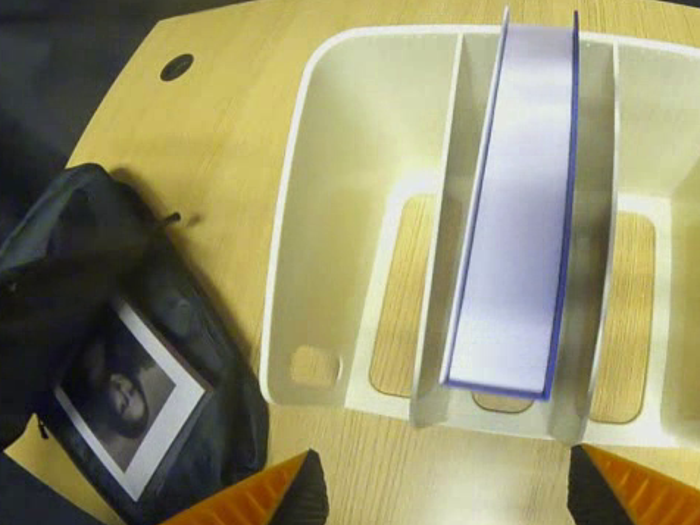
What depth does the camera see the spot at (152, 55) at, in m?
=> The camera is 0.632 m from the spot at (152, 55).
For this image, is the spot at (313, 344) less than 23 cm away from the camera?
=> no
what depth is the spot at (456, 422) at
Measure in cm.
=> Around 31.1 cm.
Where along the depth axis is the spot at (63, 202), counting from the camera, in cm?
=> It's about 47.1 cm away.
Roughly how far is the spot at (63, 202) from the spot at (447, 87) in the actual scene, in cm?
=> Best guess: 44.6 cm.
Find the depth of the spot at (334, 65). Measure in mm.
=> 250 mm, roughly.
